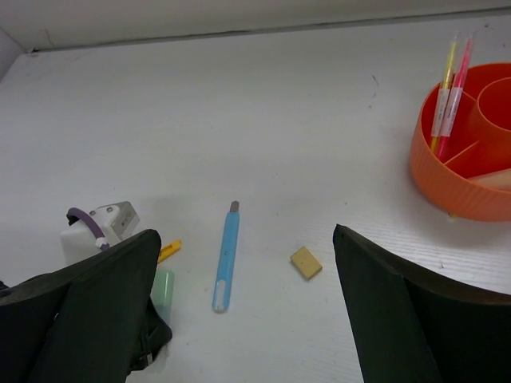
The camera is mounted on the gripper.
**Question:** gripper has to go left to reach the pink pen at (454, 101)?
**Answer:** no

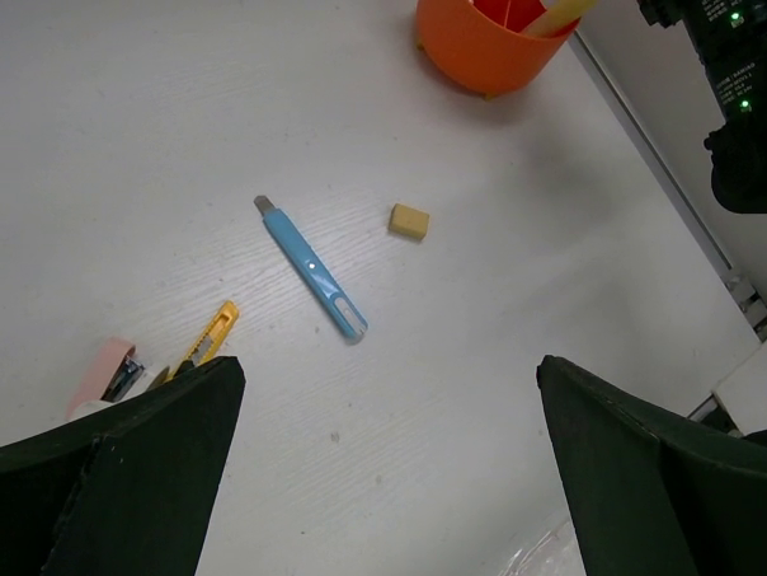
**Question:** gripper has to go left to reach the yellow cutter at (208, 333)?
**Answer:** yes

